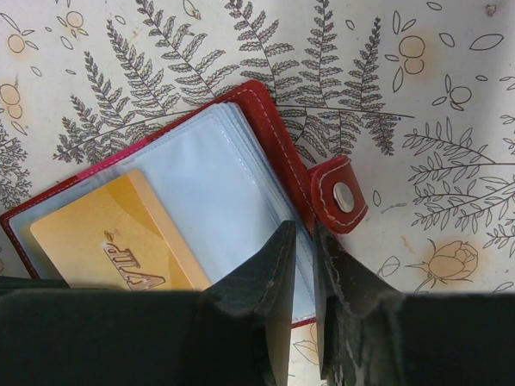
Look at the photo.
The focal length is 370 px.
The distance separating the gold card from the fingertips is 0.088 m.
